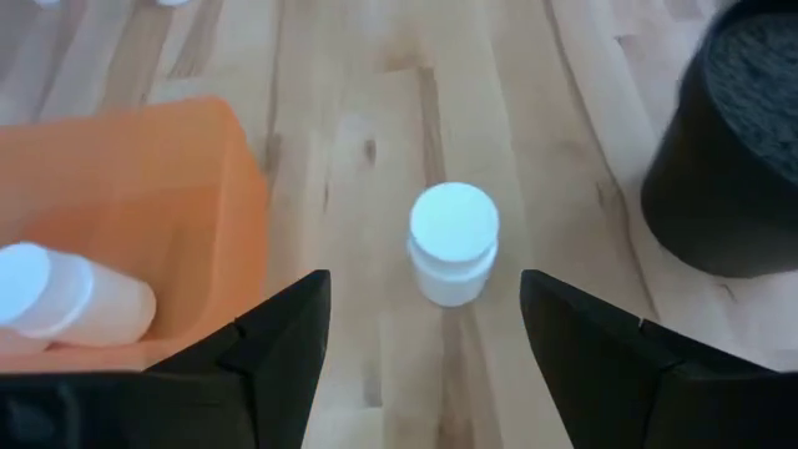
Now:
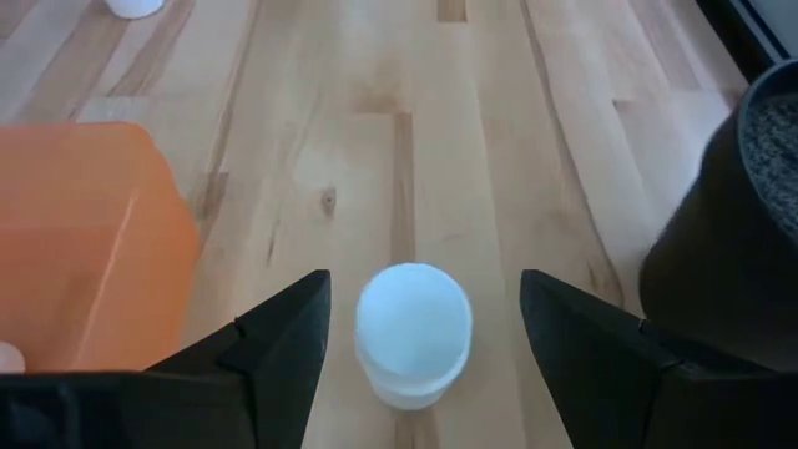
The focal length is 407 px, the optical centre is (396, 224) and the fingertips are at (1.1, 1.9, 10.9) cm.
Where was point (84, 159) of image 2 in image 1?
[177, 131]
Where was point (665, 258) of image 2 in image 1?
[659, 178]
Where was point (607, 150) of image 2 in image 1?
[612, 83]
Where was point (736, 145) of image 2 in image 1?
[702, 79]
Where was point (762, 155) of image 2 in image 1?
[730, 71]
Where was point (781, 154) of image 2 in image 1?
[747, 69]
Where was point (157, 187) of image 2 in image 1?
[240, 147]
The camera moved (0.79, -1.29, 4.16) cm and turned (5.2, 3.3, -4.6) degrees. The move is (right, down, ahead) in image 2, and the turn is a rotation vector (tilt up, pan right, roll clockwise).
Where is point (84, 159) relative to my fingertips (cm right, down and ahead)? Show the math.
Match in image 1: (177, 131)
Lens distortion: small
With the camera's turn undone = (177, 131) rotated by (-5.2, -3.3, 4.6) degrees = (157, 148)
Disparity in x = 157 − 84 = 73 px
Pixels from centre = 157 − 396 = -239 px
Depth = (focal length × move right − pixels from centre × move ahead) / disparity = (407 × 0.79 − (-239) × 4.16) / 73 = (321.53 − (-994.24)) / 73 = 1315.77 / 73 = 18.0 cm
Right of the camera ≈ -14.0 cm
Down from the camera ≈ -3.0 cm
From the fingertips = (right, down, depth) − fingertips = (-14.0, -3.0, 18.0) − (1.1, 1.9, 10.9) = (-15.1, -4.9, 7.1) cm
Between the fingers? no
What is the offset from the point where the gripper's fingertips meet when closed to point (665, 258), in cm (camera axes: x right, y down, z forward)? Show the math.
Match in image 1: (659, 178)
Lens distortion: small
With the camera's turn undone = (659, 178) rotated by (-5.2, -3.3, 4.6) degrees = (627, 236)
Disparity in x = 627 − 665 = -38 px
Pixels from centre = 627 − 396 = 231 px
Depth = (focal length × move right − pixels from centre × move ahead) / disparity = (407 × 0.79 − 231 × 4.16) / (-38) = (321.53 − 960.96) / (-38) = -639.43 / (-38) = 16.8 cm
Right of the camera = (x − centre x) × depth / focal length = (665 − 396) × 16.8 / 407 = 11.1 cm
Down from the camera = (y − centre y) × depth / focal length = (258 − 224) × 16.8 / 407 = 1.4 cm
From the fingertips = (right, down, depth) − fingertips = (11.1, 1.4, 16.8) − (1.1, 1.9, 10.9) = (10.0, -0.5, 5.9) cm
Between the fingers? no
